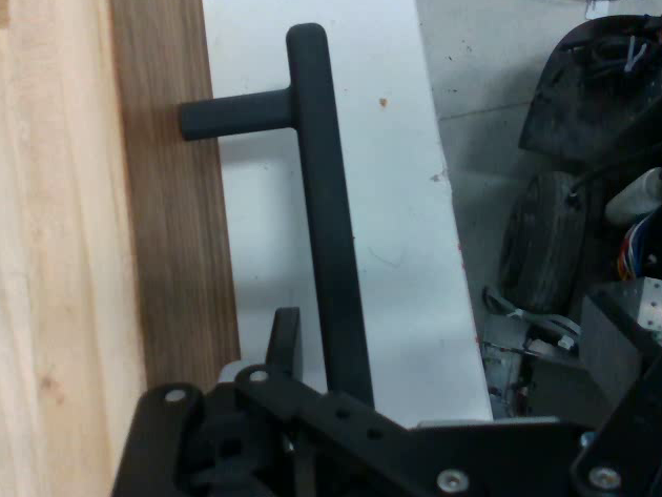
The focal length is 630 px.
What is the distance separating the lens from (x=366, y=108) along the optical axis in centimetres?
28.0

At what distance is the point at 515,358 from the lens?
64.9cm

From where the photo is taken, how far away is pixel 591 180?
0.594m

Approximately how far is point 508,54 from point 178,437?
0.770 m

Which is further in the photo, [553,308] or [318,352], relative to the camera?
[553,308]

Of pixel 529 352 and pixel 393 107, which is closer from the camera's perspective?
pixel 393 107

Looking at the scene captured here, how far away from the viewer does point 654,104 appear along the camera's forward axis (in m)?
0.541

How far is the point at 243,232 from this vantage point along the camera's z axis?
280mm

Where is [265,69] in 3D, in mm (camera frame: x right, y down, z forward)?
(-30, -81, 288)

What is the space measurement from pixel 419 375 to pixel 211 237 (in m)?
0.102

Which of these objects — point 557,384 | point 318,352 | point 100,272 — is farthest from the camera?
point 557,384

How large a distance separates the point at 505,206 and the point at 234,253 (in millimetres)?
553

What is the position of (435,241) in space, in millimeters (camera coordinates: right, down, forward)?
(44, -3, 270)

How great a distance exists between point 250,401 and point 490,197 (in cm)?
68.1

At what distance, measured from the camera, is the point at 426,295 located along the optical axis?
0.879ft

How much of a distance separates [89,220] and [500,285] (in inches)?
24.74

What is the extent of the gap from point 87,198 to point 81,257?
14 millimetres

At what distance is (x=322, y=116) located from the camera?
0.718ft

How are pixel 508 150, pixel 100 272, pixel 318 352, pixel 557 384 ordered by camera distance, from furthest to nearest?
pixel 508 150
pixel 557 384
pixel 318 352
pixel 100 272

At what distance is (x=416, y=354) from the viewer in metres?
0.265

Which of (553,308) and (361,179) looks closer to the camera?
(361,179)

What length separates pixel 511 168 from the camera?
0.774 m

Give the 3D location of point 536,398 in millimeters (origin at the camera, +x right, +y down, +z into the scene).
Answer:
(204, 149, 635)
